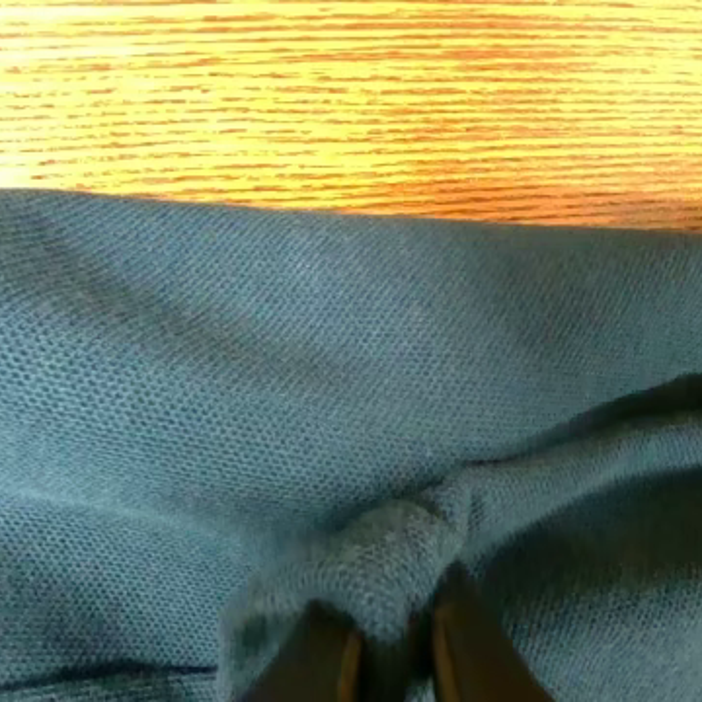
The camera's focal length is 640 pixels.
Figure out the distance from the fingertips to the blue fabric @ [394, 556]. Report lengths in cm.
1.2 cm

